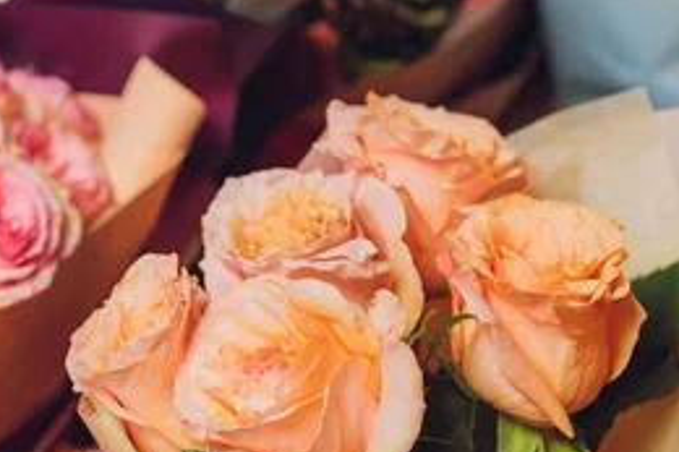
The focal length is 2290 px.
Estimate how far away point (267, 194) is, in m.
0.808
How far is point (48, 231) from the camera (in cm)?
88.7
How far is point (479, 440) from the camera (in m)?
0.809
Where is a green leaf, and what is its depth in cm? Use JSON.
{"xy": [648, 351], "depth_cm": 84.6}
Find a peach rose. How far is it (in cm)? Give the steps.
Pixel: (301, 387)
Edges: (186, 359), (421, 419)
Size in pixels = √((421 − 186)² + (419 − 359)²) = 243 px
Actual size ≈ 7.9 cm
Distance from the camera = focal length × actual size ÷ size in pixels = 2290 × 7.9 ÷ 243 = 74.4 cm
